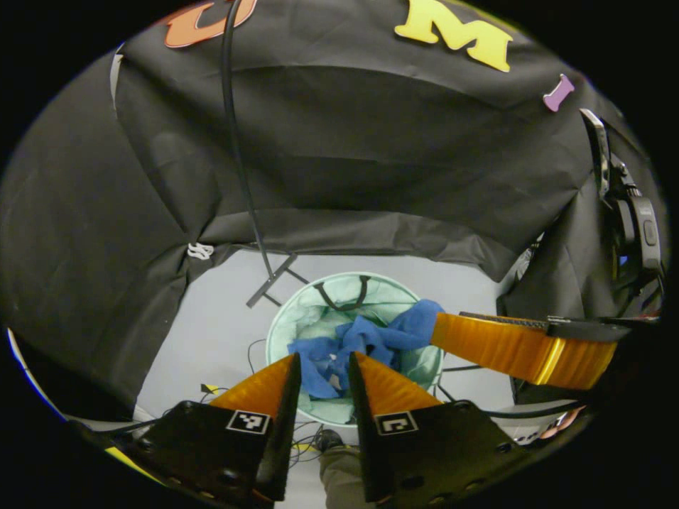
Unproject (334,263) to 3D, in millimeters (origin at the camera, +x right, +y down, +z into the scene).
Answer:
(-23, 47, 1005)

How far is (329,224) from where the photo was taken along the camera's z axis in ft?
2.812

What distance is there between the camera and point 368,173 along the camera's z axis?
2.036 ft

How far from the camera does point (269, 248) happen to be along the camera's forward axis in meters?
0.968

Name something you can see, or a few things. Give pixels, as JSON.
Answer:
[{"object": "blue garment", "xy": [359, 346]}]

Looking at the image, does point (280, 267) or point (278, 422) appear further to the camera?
point (280, 267)

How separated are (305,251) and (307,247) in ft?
0.122

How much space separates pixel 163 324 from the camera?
0.811 m

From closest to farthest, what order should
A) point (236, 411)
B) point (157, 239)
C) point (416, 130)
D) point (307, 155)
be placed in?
point (236, 411)
point (416, 130)
point (307, 155)
point (157, 239)

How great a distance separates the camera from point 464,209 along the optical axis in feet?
2.354

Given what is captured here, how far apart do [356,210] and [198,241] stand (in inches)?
27.90

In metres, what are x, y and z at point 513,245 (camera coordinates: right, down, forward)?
(0.748, -0.046, 0.761)

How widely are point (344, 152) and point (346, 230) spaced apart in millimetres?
384

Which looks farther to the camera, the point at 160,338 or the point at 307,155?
the point at 160,338

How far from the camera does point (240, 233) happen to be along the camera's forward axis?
0.914 m

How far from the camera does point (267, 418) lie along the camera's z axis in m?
0.065

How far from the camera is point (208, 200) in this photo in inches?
28.14

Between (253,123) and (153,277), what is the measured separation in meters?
0.884
